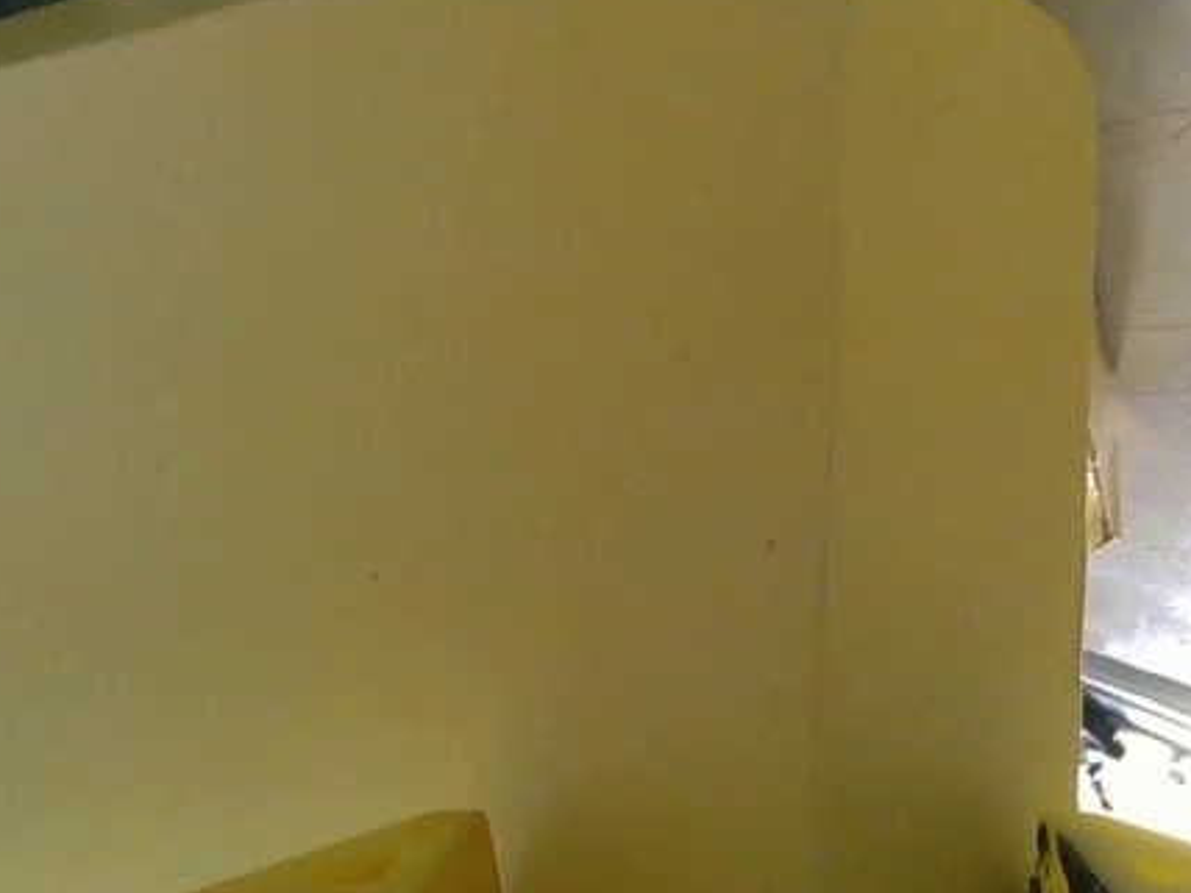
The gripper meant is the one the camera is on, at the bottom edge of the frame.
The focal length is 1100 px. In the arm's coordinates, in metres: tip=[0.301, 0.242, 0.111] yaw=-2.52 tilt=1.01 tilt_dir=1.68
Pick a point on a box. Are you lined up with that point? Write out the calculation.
Box: pixel (427, 340)
Where the gripper would land, going straight down: (761, 866)
Offset right in the picture ~ -0.051 m
Offset up in the picture ~ 0.006 m
Picture right, in the arm's axes = (cos(yaw), sin(yaw)) = (cos(-2.52), sin(-2.52)) = (-0.813, -0.582)
Picture up, in the arm's axes = (-sin(yaw), cos(yaw)) = (0.582, -0.813)
Move = offset right * picture right + offset up * picture up = -0.051 * (-0.813, -0.582) + 0.006 * (0.582, -0.813) = (0.045, 0.025) m
Target = tip + move = (0.301, 0.242) + (0.045, 0.025) = (0.346, 0.267) m
Length of the move = sqrt(0.045**2 + 0.025**2) = 0.051 m
Lined up (within 0.02 m)? 0.051 >= 0.02, so no
